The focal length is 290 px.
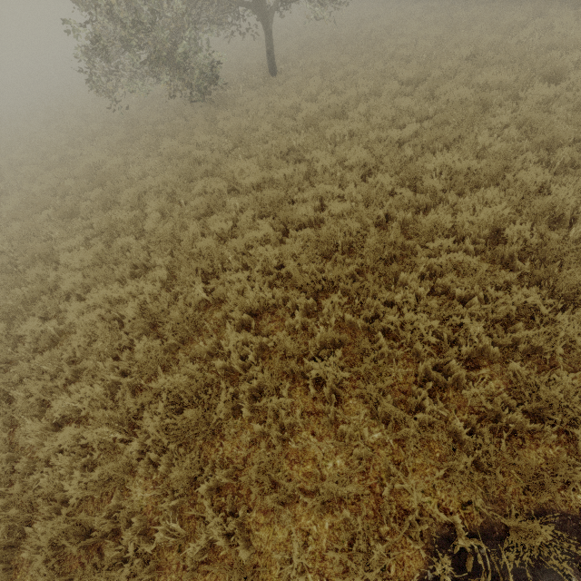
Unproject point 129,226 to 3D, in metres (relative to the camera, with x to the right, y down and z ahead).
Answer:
(-4.12, -1.64, 7.43)

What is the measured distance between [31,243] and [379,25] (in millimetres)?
21638

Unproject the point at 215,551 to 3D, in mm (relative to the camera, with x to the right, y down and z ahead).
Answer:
(-833, 2904, 3232)

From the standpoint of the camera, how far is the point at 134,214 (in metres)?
8.64

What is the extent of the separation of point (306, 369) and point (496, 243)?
4.15 m

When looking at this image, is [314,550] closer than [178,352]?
Yes

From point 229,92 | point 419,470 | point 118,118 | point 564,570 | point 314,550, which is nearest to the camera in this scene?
point 564,570

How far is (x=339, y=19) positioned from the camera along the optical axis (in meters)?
21.4

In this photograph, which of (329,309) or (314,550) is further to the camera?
(329,309)

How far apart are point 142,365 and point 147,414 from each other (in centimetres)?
104

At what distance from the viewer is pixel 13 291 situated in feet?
22.0

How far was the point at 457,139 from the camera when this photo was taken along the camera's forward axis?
719cm

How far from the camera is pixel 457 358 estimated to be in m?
4.05

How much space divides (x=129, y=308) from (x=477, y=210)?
6692mm

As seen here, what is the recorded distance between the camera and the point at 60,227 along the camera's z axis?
353 inches

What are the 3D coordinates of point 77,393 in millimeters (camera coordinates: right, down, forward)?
(-3238, 1567, 4418)

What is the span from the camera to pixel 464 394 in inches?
137

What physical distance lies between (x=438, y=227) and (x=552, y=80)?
24.5ft

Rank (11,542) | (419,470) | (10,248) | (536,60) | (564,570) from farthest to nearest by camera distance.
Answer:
(536,60)
(10,248)
(11,542)
(419,470)
(564,570)

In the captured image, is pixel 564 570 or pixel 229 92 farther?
pixel 229 92

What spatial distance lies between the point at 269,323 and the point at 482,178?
16.6 feet

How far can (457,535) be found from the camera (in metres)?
2.91

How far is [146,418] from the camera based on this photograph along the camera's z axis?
4125 mm
